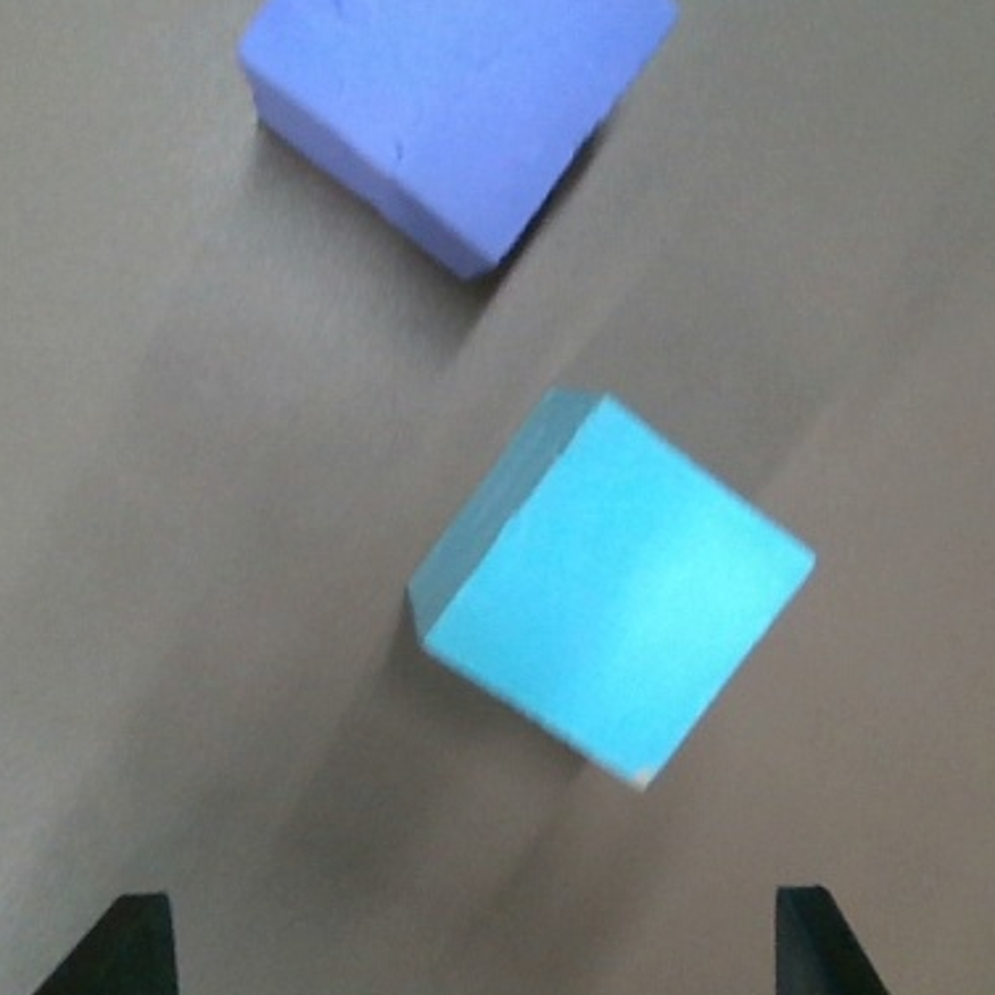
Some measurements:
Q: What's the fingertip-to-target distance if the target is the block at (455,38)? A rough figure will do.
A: roughly 0.15 m
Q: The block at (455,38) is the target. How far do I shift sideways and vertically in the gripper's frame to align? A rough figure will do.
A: left 0.01 m and up 0.15 m
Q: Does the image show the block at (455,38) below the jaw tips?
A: no
